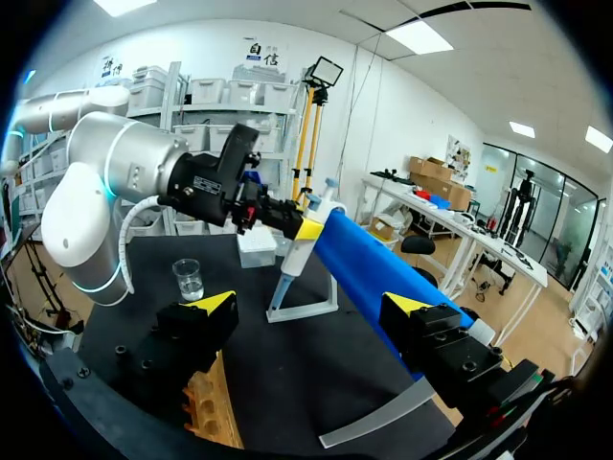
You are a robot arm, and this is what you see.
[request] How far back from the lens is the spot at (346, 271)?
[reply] 0.22 meters
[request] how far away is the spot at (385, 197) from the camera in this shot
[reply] 3.03 meters
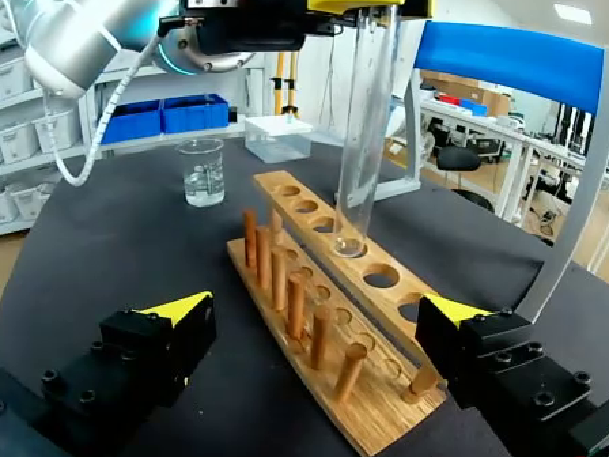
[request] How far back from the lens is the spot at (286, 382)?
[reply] 0.18 meters
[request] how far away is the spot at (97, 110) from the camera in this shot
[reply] 1.40 meters
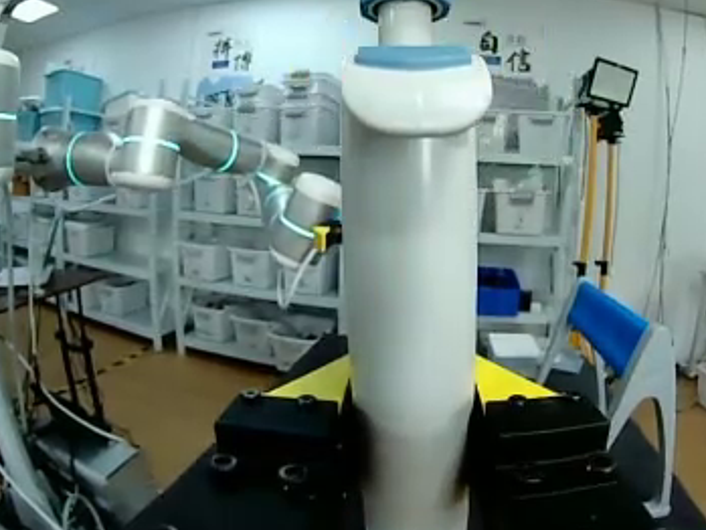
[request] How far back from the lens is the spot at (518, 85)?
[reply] 2.41 meters
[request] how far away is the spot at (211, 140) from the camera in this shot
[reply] 0.88 meters
